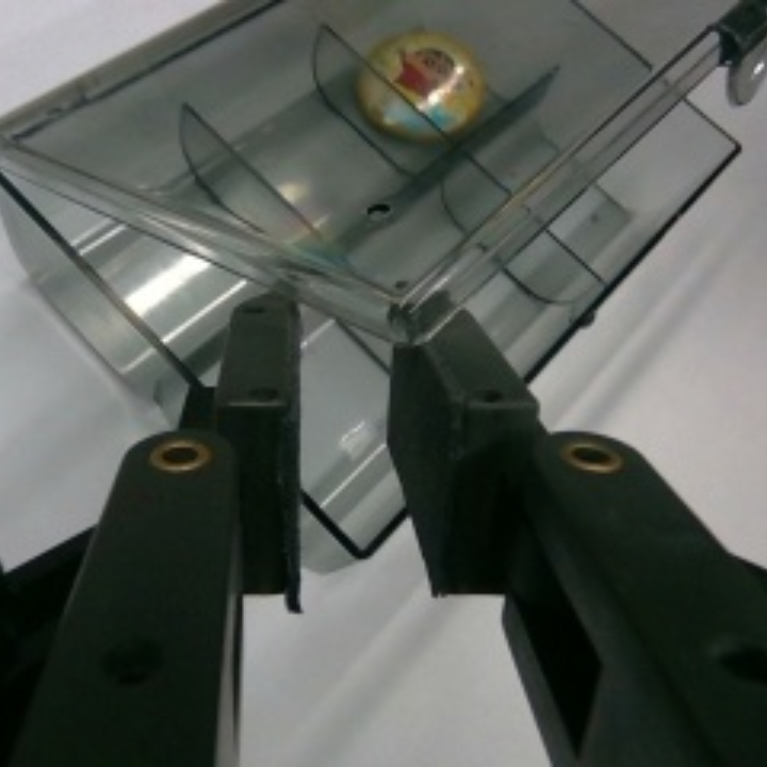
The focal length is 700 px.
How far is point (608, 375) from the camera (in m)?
0.225
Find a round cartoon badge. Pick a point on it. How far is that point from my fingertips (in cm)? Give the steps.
Where the fingertips would meet: at (356, 396), depth ≈ 11.2 cm
Round cartoon badge: at (423, 87), depth ≈ 23.7 cm
Forward = object depth − fingertip depth = 23.7 − 11.2 = 12.5 cm
Right of the fingertips ≈ 3.4 cm
Down from the fingertips ≈ -10.4 cm
Straight-line distance = √(forward² + right² + down²) = √(12.5² + 3.4² + (-10.4)²) = 16.6 cm
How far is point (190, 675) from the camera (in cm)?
5.0
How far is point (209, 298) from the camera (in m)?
0.203
